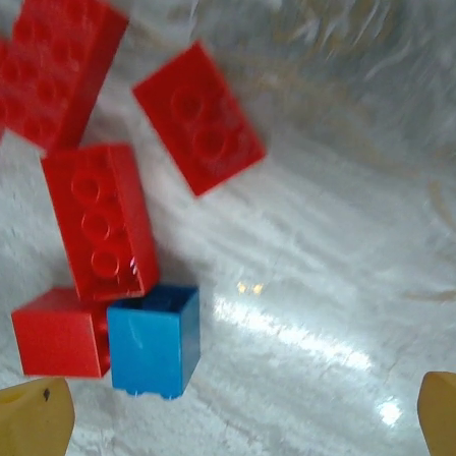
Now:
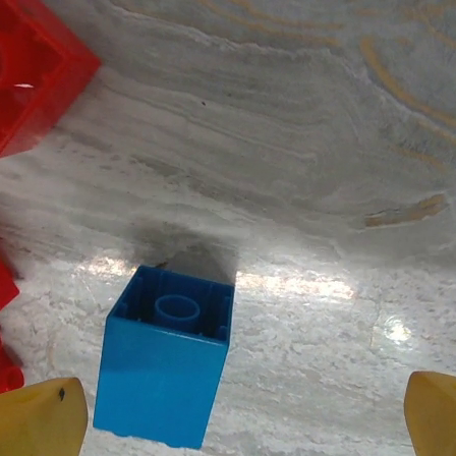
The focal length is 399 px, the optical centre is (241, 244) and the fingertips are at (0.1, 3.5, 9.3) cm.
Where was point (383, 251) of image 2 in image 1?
[410, 318]
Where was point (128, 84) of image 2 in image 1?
[277, 170]
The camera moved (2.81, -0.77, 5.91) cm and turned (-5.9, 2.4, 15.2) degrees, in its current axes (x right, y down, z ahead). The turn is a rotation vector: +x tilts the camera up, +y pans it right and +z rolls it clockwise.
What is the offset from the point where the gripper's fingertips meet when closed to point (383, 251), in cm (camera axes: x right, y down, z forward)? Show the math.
Match in image 1: (410, 318)
Lens distortion: small
Without the rotation = (410, 318) rotated by (5.9, -2.4, -15.2) degrees = (397, 232)
Disparity in y = 232 - 251 = -19 px
Pixels from centre = 232 - 244 = -12 px
Depth = (focal length * move down - pixels from centre * move ahead) / disparity = (399 * (-0.77) - (-12) * 5.91) / (-19) = (-307.23 - (-70.92)) / (-19) = -236.31 / (-19) = 12.4 cm
Right of the camera = (x - centre x) * depth / focal length = (383 - 241) * 12.4 / 399 = 4.4 cm
Down from the camera = (y - centre y) * depth / focal length = (251 - 244) * 12.4 / 399 = 0.2 cm
Offset = (right, down, depth) - fingertips = (4.4, 0.2, 12.4) - (0.1, 3.5, 9.3) = (4.3, -3.3, 3.1) cm
Is that point where the fingertips would close? no
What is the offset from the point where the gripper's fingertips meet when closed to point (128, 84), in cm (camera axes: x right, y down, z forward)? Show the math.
Match in image 1: (277, 170)
Lens distortion: small
Without the rotation = (277, 170) rotated by (5.9, -2.4, -15.2) degrees = (234, 122)
Disparity in x = 234 - 128 = 106 px
Pixels from centre = 234 - 241 = -7 px
Depth = (focal length * move right - pixels from centre * move ahead) / disparity = (399 * 2.81 - (-7) * 5.91) / 106 = (1121.19 - (-41.37)) / 106 = 1162.56 / 106 = 11.0 cm
Right of the camera = (x - centre x) * depth / focal length = (128 - 241) * 11.0 / 399 = -3.1 cm
Down from the camera = (y - centre y) * depth / focal length = (84 - 244) * 11.0 / 399 = -4.4 cm
Offset = (right, down, depth) - fingertips = (-3.1, -4.4, 11.0) - (0.1, 3.5, 9.3) = (-3.2, -7.9, 1.7) cm
Is that point where the fingertips would close? no
